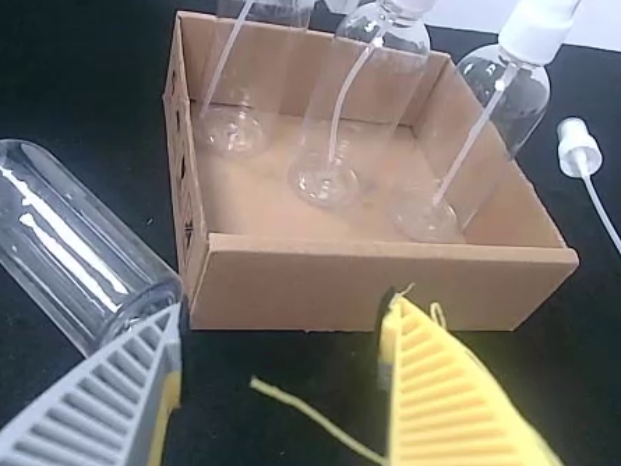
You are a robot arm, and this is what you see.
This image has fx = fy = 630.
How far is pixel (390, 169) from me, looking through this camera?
~35.4 cm
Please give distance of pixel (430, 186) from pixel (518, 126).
~6.9 cm
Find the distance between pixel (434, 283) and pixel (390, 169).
~11.2 cm
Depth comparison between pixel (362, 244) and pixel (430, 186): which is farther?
pixel (430, 186)
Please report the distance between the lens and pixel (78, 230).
~21.7 cm
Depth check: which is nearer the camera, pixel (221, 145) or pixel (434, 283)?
pixel (434, 283)
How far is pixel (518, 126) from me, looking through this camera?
~28.4 cm
